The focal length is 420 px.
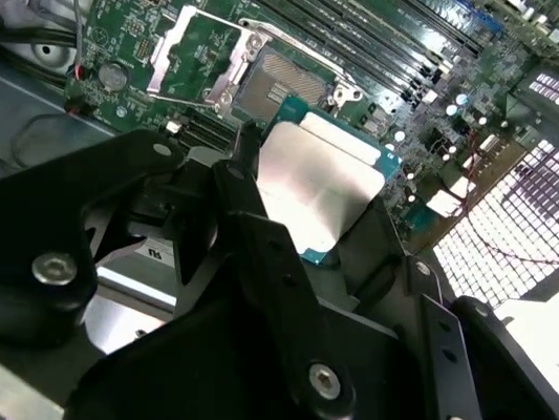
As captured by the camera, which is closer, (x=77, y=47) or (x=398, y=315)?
(x=398, y=315)

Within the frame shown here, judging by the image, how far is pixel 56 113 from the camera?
0.29m

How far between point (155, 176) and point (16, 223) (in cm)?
3.8

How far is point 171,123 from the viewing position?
0.971ft

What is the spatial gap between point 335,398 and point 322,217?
0.306 ft

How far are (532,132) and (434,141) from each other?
6.4 centimetres

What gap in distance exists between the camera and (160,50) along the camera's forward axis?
237 mm

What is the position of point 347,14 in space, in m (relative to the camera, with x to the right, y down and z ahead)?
(0.045, -0.129, 0.276)

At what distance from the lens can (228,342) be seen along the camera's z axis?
0.07 metres

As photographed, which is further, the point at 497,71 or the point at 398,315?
the point at 497,71

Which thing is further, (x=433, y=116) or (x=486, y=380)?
(x=433, y=116)

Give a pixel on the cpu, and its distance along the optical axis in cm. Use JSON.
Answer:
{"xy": [320, 188], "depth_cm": 15.3}

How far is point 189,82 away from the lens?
0.979 feet

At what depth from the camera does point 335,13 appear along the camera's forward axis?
275mm

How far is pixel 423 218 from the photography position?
0.35 m

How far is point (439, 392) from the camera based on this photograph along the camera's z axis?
0.08 meters

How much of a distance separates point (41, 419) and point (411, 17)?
29.8 centimetres

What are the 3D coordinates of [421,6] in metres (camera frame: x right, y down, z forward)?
(0.093, -0.134, 0.276)
